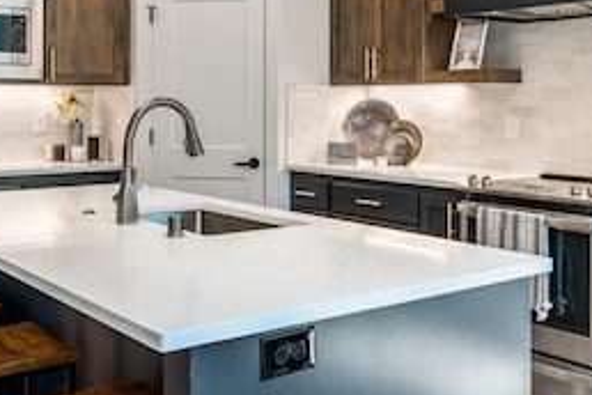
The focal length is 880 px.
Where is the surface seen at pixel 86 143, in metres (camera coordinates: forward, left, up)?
(5.52, 1.30, 0.34)

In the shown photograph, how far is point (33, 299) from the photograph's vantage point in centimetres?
301

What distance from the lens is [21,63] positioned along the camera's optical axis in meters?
5.15

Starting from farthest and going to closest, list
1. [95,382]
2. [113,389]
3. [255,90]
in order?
[255,90] > [95,382] > [113,389]

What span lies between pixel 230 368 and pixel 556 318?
234 cm

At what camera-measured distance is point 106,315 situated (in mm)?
1717

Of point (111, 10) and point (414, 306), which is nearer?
point (414, 306)

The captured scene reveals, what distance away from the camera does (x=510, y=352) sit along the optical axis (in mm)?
2168

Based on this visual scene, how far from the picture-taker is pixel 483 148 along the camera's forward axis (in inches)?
188

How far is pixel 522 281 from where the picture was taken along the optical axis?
2.19 m

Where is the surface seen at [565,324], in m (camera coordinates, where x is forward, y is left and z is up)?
(3.66, -1.11, -0.52)

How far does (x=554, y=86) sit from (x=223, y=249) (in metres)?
2.63

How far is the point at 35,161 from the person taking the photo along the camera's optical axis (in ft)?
17.9

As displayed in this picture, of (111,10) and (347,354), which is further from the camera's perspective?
(111,10)

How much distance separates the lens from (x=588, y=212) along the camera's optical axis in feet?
11.4

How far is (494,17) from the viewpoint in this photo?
170 inches

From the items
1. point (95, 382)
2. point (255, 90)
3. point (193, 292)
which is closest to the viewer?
point (193, 292)

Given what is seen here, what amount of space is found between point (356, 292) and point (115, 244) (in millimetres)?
857

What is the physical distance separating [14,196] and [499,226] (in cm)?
199

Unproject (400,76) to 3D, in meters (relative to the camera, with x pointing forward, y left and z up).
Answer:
(4.81, -0.58, 0.67)

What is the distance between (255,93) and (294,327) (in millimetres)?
3549

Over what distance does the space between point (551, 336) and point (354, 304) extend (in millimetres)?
2192

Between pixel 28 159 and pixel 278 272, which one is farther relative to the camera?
pixel 28 159
